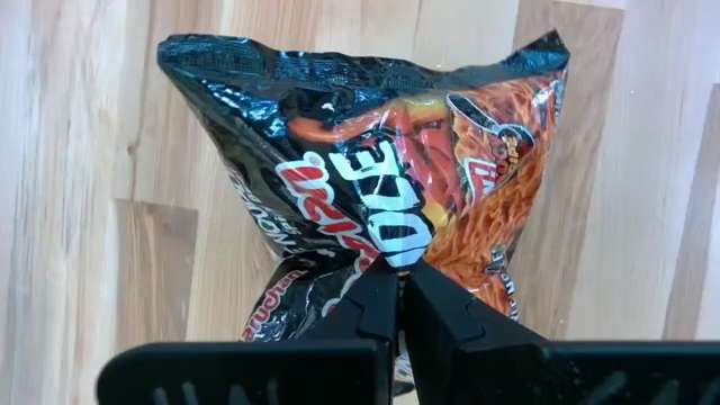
I want to know how far the spot at 80,361 is from the camera. (Unit: millimeters)
=> ~172 millimeters
Estimate, in the real 3D scene, the distance from the spot at 80,361 to the spot at 694,64. (Unit: millimeters)
=> ~315 millimeters
Give me the depth of the spot at 376,52. (Unit: millimeters)
=> ~163 millimeters
